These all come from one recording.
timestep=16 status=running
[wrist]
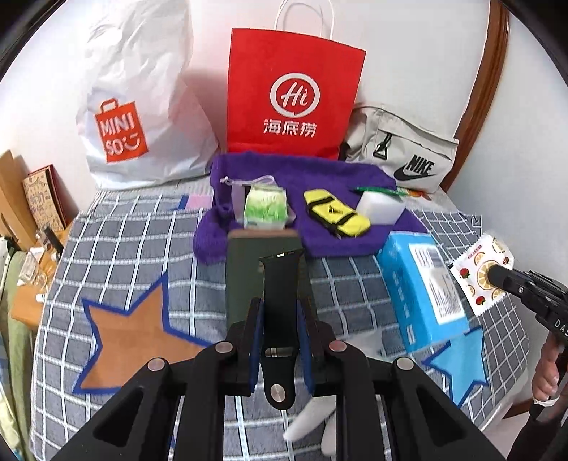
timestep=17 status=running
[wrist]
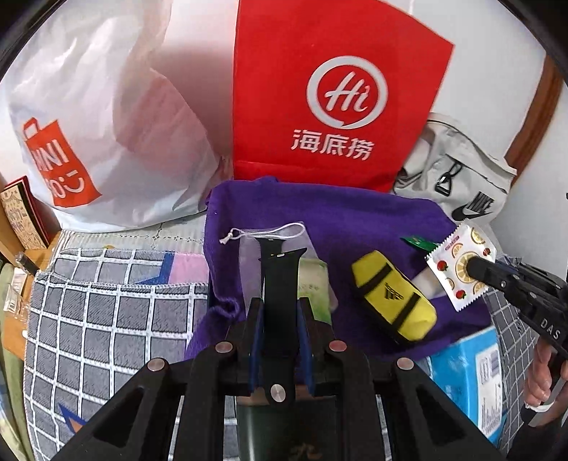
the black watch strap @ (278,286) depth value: 119 millimeters
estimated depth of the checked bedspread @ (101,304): 163 millimeters
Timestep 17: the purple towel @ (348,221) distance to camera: 282 millimeters
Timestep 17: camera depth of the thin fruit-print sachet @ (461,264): 145 millimeters
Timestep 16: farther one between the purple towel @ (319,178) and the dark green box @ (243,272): the purple towel
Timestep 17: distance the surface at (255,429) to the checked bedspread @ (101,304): 193 millimeters
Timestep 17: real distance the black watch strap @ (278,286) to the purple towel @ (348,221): 189 millimeters
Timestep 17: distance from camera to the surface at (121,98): 100 millimeters
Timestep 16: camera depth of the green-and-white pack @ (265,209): 293 millimeters
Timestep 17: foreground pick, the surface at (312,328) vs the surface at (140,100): the surface at (312,328)
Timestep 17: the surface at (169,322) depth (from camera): 173 millimeters
